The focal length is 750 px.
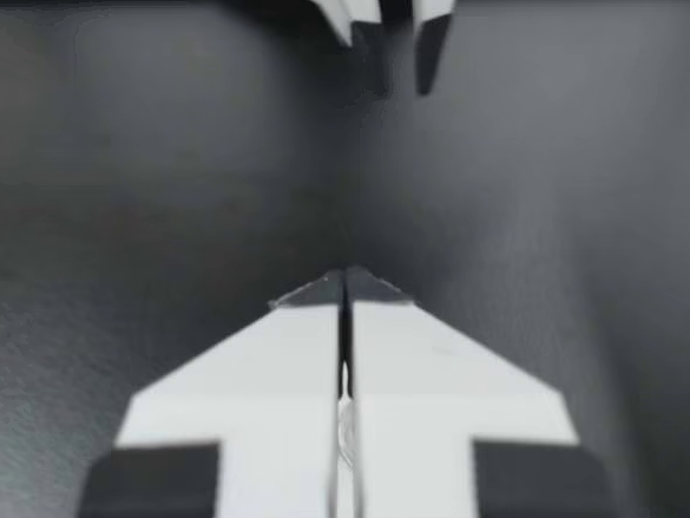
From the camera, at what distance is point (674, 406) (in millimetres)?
330

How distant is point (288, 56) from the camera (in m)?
0.498

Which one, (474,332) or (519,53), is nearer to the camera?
(474,332)

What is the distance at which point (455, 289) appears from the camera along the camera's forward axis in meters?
0.373

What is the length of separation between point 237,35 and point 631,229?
0.939 ft

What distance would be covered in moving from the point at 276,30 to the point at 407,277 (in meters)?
0.229

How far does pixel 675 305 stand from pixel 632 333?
29mm

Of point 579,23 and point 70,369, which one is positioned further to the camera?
point 579,23

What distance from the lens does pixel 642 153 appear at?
1.422 feet

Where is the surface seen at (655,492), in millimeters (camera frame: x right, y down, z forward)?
(126, 95, 305)

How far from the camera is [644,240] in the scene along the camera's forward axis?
0.394 meters

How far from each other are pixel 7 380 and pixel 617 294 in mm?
295

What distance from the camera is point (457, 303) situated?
368mm

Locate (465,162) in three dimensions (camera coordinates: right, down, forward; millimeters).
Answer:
(69, -55, 431)

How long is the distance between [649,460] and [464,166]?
0.188 m

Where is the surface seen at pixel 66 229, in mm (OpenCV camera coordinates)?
(-151, -16, 406)

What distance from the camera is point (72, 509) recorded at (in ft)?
1.003

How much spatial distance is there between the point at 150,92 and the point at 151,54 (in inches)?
1.52

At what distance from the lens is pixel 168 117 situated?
18.18 inches

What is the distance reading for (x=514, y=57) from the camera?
490mm

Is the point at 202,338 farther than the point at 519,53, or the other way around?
the point at 519,53
